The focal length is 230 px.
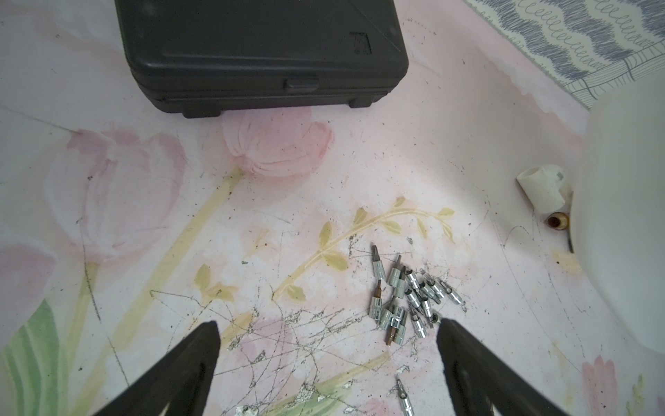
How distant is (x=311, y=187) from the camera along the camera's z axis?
24.0cm

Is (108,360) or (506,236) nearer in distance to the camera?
(108,360)

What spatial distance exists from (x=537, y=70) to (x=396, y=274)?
478mm

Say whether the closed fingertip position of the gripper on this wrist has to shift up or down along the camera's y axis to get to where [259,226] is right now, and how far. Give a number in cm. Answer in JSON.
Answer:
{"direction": "up", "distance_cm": 3.0}

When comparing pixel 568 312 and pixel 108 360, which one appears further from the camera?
pixel 568 312

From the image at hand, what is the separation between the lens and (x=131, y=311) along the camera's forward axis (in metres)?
0.173

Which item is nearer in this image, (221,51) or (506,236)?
(221,51)

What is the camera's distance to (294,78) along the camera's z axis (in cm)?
18.9

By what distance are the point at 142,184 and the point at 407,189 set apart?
26.5 cm

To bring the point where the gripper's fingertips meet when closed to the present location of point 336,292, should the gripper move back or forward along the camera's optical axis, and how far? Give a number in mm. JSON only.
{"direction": "forward", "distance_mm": 139}

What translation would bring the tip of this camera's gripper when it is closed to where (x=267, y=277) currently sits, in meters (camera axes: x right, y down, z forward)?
(-0.055, 0.013, 0.117)

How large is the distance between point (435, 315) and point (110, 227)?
0.320 metres

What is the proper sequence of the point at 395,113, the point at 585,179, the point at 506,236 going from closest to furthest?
the point at 585,179, the point at 395,113, the point at 506,236

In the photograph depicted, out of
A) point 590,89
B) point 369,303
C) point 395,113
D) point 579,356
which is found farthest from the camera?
point 590,89

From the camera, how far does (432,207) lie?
0.971 ft

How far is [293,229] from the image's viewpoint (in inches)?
8.93

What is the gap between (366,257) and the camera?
0.252 m

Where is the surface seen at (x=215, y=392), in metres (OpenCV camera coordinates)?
(-0.090, 0.141, 0.186)

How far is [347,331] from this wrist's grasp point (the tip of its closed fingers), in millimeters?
155

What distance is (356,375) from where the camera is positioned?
23.0cm

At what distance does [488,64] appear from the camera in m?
0.383

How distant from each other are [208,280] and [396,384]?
0.213 m

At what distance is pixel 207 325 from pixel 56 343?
158 mm

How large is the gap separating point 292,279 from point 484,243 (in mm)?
265

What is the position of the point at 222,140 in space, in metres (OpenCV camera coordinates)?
(-0.097, -0.053, 0.214)

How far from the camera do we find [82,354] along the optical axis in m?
0.160

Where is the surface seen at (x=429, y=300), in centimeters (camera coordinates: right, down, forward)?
(11.9, 10.8, 27.4)
